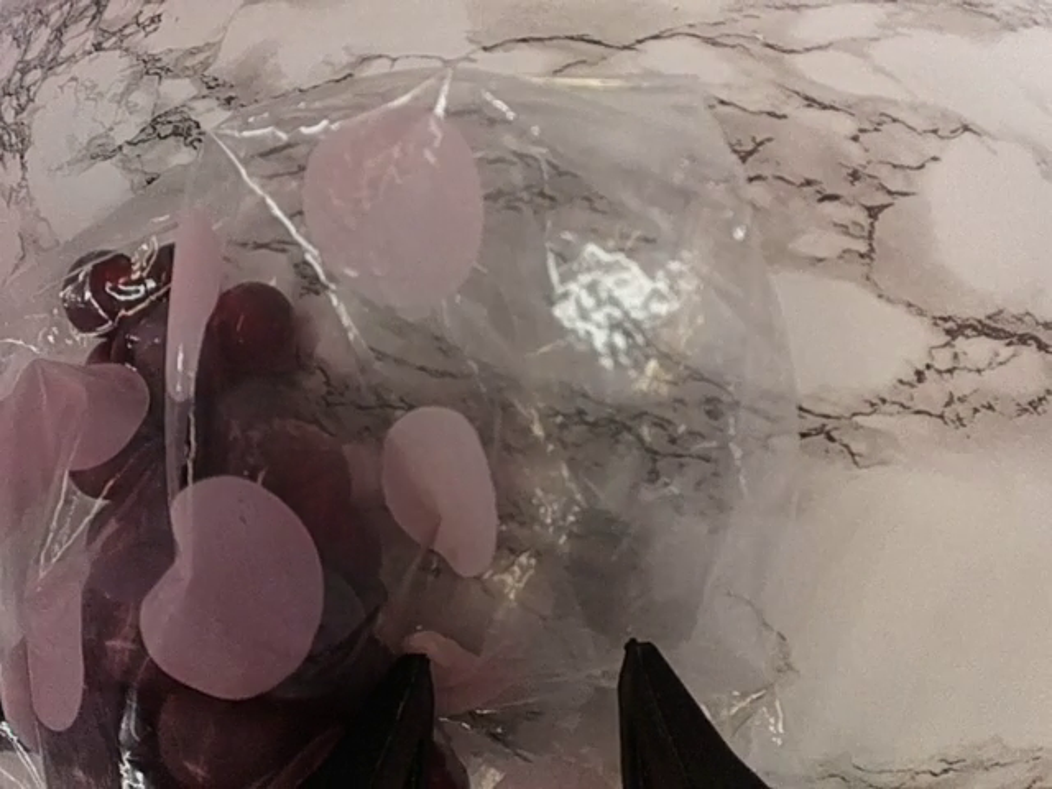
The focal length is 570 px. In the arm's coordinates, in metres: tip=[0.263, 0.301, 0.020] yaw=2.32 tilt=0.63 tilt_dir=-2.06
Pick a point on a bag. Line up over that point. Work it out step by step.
Bag: pixel (433, 385)
Going straight down, the gripper lands at: (533, 660)
Offset right in the picture ≈ -0.020 m
Offset up in the picture ≈ 0.054 m
Picture right, in the arm's axes = (cos(yaw), sin(yaw)) = (cos(2.32), sin(2.32)) = (-0.681, 0.732)
Picture up, in the arm's axes = (-sin(yaw), cos(yaw)) = (-0.732, -0.681)
Move = offset right * picture right + offset up * picture up = -0.020 * (-0.681, 0.732) + 0.054 * (-0.732, -0.681) = (-0.026, -0.051) m
Target = tip + move = (0.263, 0.301) + (-0.026, -0.051) = (0.237, 0.250) m
Distance to move = sqrt((-0.026)^2 + (-0.051)^2) = 0.057 m
Lined up before moving (within 0.02 m)? 0.057 >= 0.02, so no
